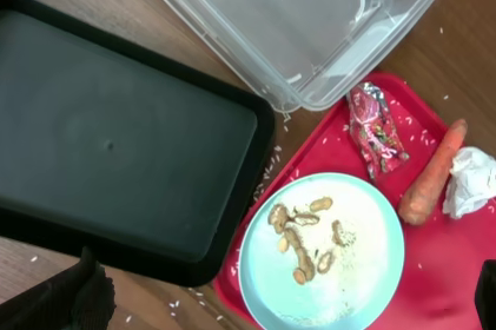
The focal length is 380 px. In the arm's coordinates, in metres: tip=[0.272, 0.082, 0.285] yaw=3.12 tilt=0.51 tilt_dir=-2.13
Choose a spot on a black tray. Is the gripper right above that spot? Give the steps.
Black tray: pixel (93, 149)
Where the gripper would land: (211, 170)
Error right in the image ~ -0.106 m
Error up in the image ~ 0.021 m
Image right, in the arm's axes = (cos(yaw), sin(yaw)) = (cos(3.12), sin(3.12)) = (-1.000, 0.022)
Image up, in the arm's axes = (-sin(yaw), cos(yaw)) = (-0.022, -1.000)
Move = error right * image right + error up * image up = -0.106 * (-1.000, 0.022) + 0.021 * (-0.022, -1.000) = (0.106, -0.023) m
Target = tip + move = (0.272, 0.082) + (0.106, -0.023) = (0.378, 0.059) m
Distance to move = sqrt(0.106**2 + (-0.023)**2) = 0.108 m
Lined up (within 0.02 m)? 0.108 >= 0.02, so no
